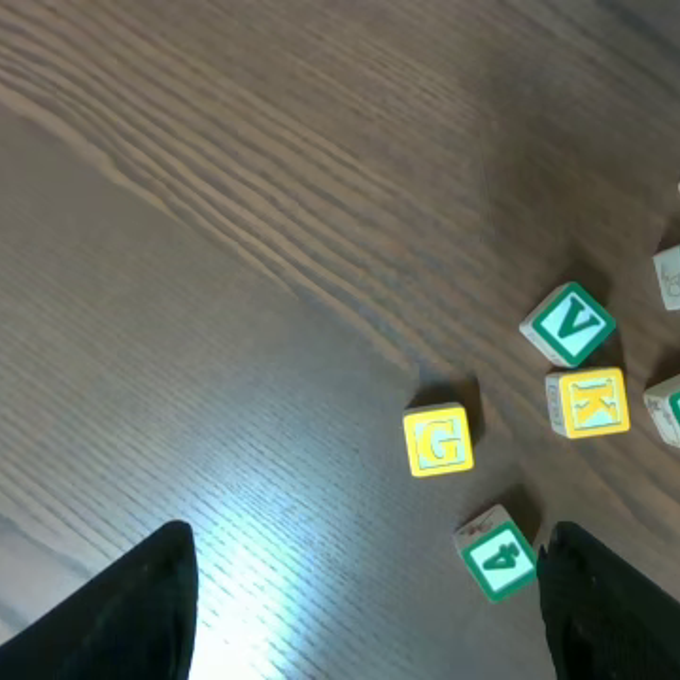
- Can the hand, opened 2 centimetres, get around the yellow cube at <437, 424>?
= No
